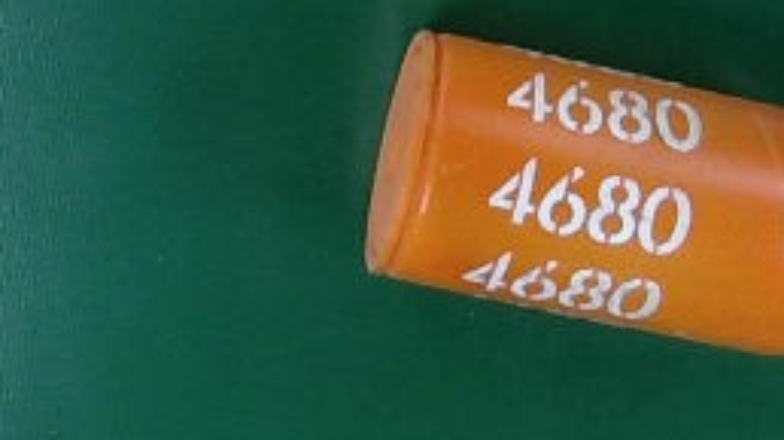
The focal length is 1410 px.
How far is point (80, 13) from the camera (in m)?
0.268
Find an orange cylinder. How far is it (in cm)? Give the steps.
Position in the image: (542, 183)
Opposite edges: (589, 320), (642, 77)
Size in pixels = √((642 - 589)² + (320 - 77)²) = 249 px
Physical size ≈ 4.5 cm
Distance from the camera = focal length × physical size / size in pixels = 1410 × 4.5 / 249 = 25.5 cm
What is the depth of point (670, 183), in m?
0.244
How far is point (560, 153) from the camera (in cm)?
24.3
